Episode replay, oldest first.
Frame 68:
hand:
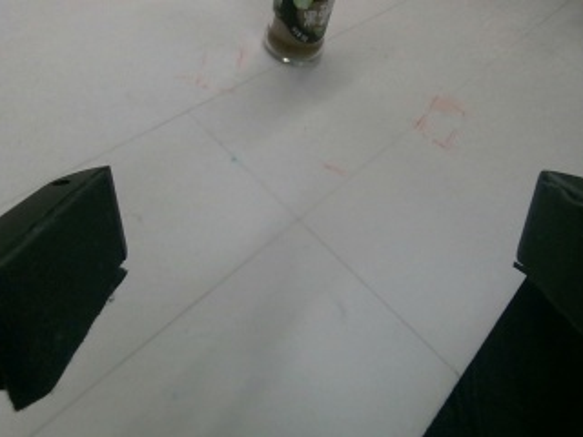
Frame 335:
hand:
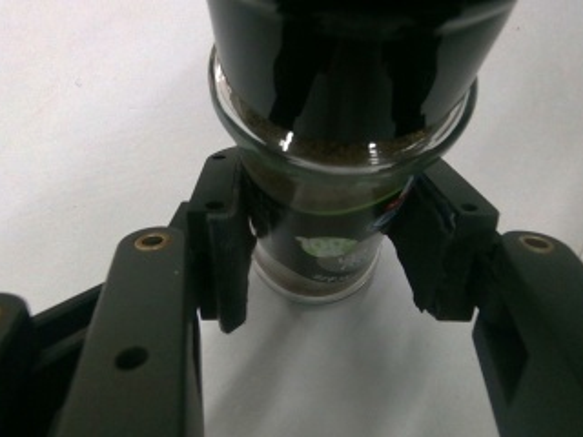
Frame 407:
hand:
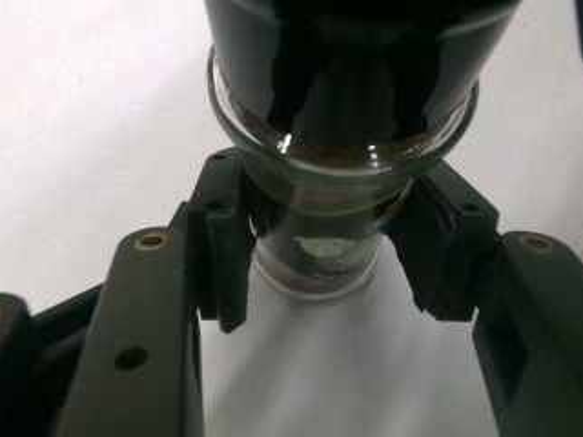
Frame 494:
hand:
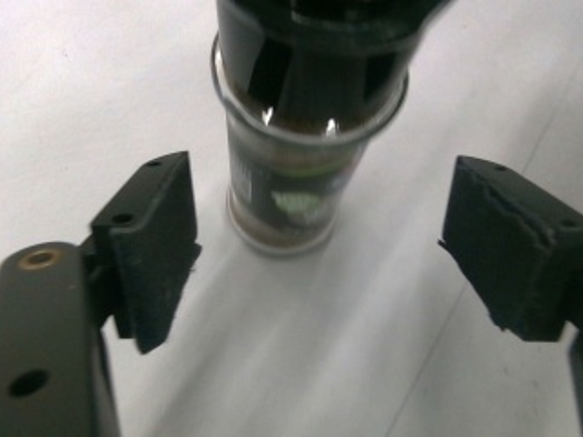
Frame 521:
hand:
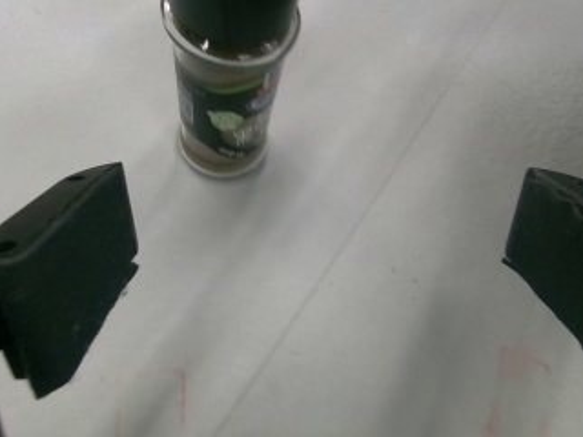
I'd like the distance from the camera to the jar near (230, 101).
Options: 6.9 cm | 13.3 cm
13.3 cm
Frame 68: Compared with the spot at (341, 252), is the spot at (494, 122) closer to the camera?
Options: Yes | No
No
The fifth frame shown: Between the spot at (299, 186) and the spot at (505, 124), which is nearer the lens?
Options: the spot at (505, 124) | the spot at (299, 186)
the spot at (299, 186)
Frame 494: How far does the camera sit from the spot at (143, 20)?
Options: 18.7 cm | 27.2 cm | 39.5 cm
18.7 cm
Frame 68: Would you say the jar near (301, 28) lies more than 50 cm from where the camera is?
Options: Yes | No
No
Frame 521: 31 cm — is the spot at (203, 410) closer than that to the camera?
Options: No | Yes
Yes
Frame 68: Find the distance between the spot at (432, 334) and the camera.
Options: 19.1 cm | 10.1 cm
19.1 cm
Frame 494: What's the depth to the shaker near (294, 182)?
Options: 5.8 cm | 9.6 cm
9.6 cm
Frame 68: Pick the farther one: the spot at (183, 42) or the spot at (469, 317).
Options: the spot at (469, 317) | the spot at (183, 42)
the spot at (183, 42)
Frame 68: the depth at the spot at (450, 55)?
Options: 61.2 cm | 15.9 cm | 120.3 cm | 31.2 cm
31.2 cm
